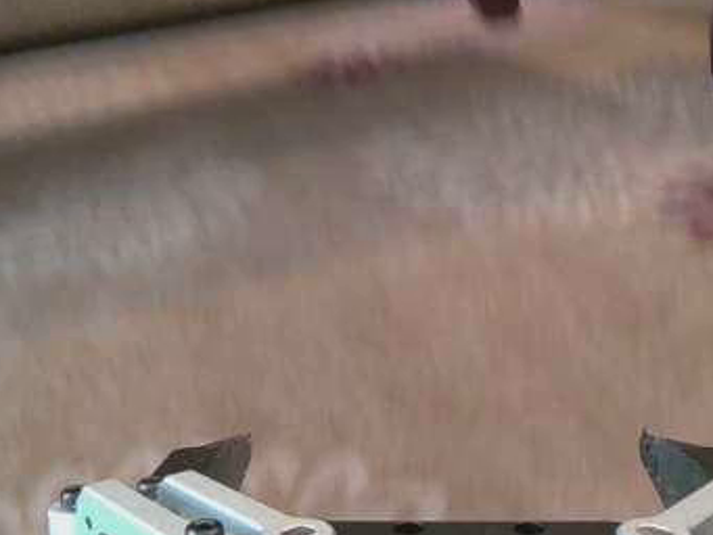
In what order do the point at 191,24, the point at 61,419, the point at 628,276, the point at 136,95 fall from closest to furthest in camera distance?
the point at 61,419, the point at 628,276, the point at 136,95, the point at 191,24

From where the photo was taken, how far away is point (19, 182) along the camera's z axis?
1058mm

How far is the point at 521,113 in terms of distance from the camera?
1.039 meters

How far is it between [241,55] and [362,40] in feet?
0.765

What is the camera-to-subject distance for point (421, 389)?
557 mm

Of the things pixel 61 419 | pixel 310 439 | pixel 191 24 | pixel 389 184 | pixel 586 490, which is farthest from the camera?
pixel 191 24

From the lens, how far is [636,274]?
0.649m

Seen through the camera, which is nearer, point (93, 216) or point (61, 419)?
point (61, 419)

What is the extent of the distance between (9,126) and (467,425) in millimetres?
1057

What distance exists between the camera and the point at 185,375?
61.4 centimetres

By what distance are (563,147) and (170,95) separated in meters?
0.707

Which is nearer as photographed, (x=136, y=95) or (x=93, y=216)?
(x=93, y=216)

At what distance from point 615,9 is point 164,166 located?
3.137 feet

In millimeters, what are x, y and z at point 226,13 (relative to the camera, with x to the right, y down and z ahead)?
(-295, -584, 1893)

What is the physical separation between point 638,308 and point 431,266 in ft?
0.604

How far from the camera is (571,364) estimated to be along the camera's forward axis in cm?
55.6

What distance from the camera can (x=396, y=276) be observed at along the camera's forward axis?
0.705 m

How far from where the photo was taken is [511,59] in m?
1.293

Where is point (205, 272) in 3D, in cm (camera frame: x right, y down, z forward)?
(-13.7, 0.5, 76.0)

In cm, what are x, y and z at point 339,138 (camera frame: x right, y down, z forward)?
(-2.0, -16.5, 104.9)

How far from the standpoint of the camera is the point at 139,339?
26.43 inches

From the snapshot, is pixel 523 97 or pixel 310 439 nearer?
pixel 310 439

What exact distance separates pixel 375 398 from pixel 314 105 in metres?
0.725
